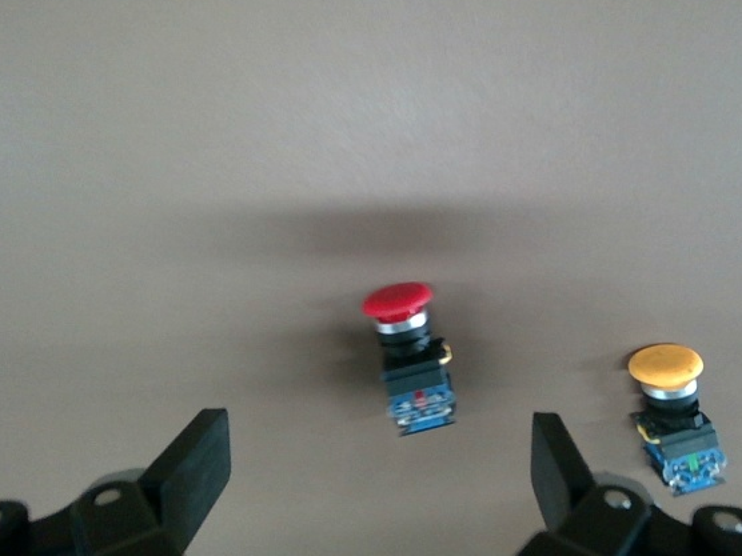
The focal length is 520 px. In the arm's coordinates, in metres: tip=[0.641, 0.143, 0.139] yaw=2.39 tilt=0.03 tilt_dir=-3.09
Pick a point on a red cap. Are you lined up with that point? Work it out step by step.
Red cap: pixel (394, 303)
Spot straight below the gripper: (393, 329)
Offset right in the image ~ 0.000 m
Offset up in the image ~ 0.014 m
Image right, in the arm's axes = (cos(yaw), sin(yaw)) = (cos(2.39), sin(2.39)) = (-0.731, 0.683)
Image up, in the arm's axes = (-sin(yaw), cos(yaw)) = (-0.683, -0.731)
Move = offset right * image right + offset up * image up = 0.000 * (-0.731, 0.683) + 0.014 * (-0.683, -0.731) = (-0.010, -0.010) m
Target = tip + move = (0.641, 0.143) + (-0.010, -0.010) = (0.631, 0.133) m
Distance to move = sqrt((-0.010)**2 + (-0.010)**2) = 0.014 m
Lined up (within 0.02 m)? 0.014 < 0.02, so yes
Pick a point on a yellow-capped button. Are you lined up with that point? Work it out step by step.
Yellow-capped button: pixel (666, 366)
Spot straight below the gripper: (393, 329)
Offset right in the image ~ 0.155 m
Offset up in the image ~ -0.026 m
Image right, in the arm's axes = (cos(yaw), sin(yaw)) = (cos(2.39), sin(2.39)) = (-0.731, 0.683)
Image up, in the arm's axes = (-sin(yaw), cos(yaw)) = (-0.683, -0.731)
Move = offset right * image right + offset up * image up = 0.155 * (-0.731, 0.683) + (-0.026) * (-0.683, -0.731) = (-0.096, 0.125) m
Target = tip + move = (0.641, 0.143) + (-0.096, 0.125) = (0.545, 0.268) m
Distance to move = sqrt((-0.096)**2 + 0.125**2) = 0.158 m
Lined up (within 0.02 m)? 0.158 >= 0.02, so no
